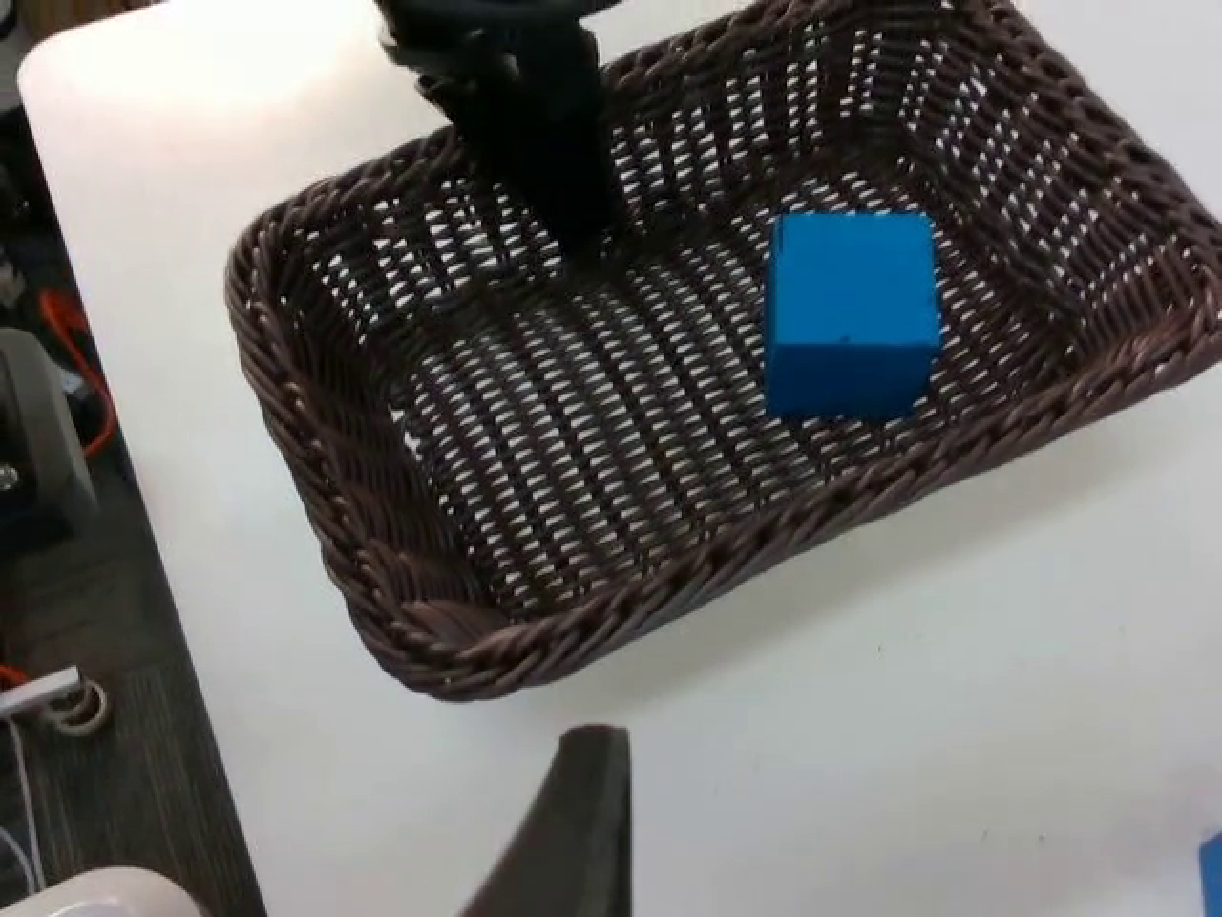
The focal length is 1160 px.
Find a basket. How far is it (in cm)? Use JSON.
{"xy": [541, 463], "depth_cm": 50.5}
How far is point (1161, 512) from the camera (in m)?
0.535
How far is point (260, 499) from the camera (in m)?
0.539
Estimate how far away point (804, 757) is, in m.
0.473
